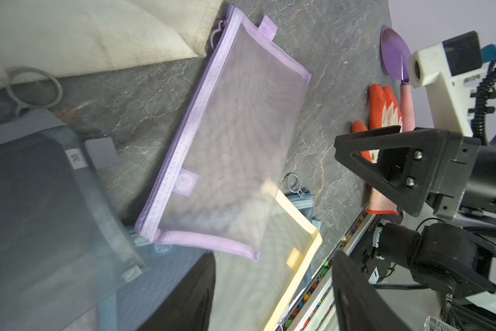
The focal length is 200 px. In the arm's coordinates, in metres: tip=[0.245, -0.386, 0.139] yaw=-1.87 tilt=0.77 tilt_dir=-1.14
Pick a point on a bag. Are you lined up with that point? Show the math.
Bag: pixel (208, 207)
Going straight down, the gripper lands at: (196, 208)
Gap right in the image ≈ 0.013 m
Gap up in the image ≈ 0.000 m
Image right, in the arm's axes = (cos(yaw), sin(yaw)) = (cos(-1.87), sin(-1.87)) = (-0.295, -0.956)
Image up, in the arm's axes = (-sin(yaw), cos(yaw)) = (0.956, -0.295)
Move = gap right * image right + gap up * image up = 0.013 * (-0.295, -0.956) + 0.000 * (0.956, -0.295) = (-0.004, -0.012) m
Target = tip + move = (0.245, -0.386) + (-0.004, -0.012) = (0.241, -0.398) m
Distance to move = sqrt((-0.004)^2 + (-0.012)^2) = 0.013 m
Lined up (within 0.02 m)? 0.013 < 0.02, so yes
